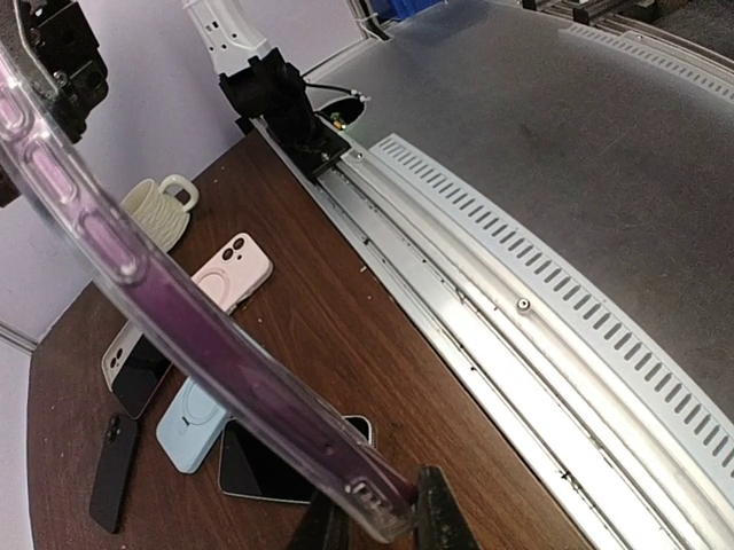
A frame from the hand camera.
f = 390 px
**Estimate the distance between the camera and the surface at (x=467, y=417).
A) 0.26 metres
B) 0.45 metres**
A) 0.26 metres

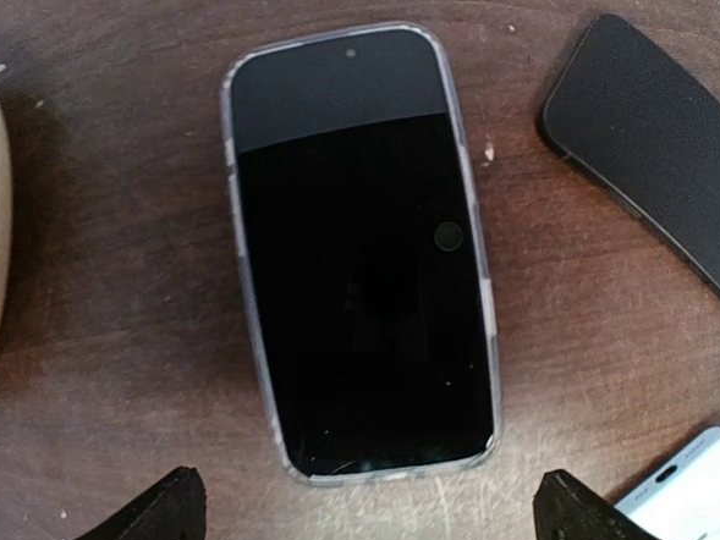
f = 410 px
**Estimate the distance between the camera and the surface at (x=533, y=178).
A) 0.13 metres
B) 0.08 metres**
A) 0.13 metres

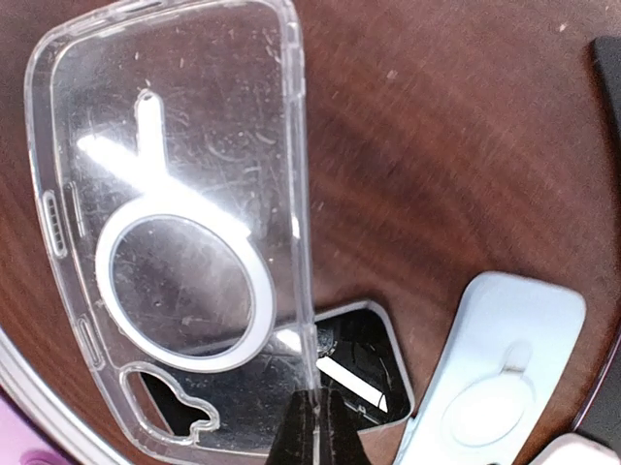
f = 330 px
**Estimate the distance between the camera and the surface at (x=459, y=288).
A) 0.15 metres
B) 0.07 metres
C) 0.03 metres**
A) 0.15 metres

